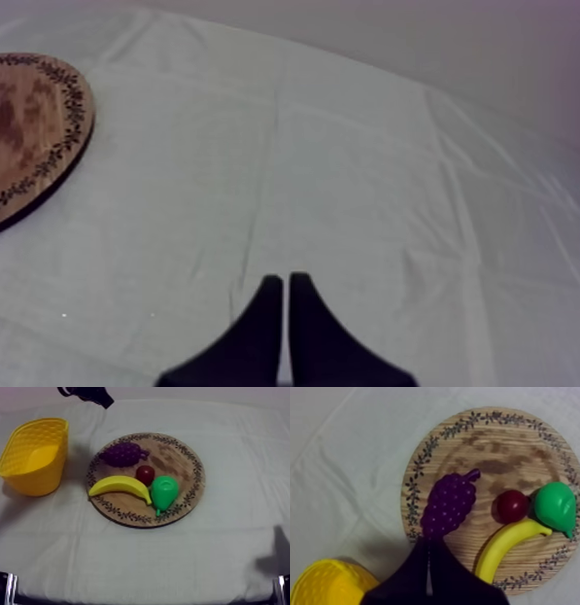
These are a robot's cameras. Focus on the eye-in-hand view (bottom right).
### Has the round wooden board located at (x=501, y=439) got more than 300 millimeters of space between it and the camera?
yes

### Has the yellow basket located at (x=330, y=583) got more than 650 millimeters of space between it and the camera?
no

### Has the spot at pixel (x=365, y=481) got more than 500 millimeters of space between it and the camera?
no

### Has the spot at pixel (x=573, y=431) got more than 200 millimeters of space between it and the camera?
yes

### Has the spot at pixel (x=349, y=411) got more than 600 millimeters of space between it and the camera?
no

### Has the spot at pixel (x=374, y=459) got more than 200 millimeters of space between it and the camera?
yes

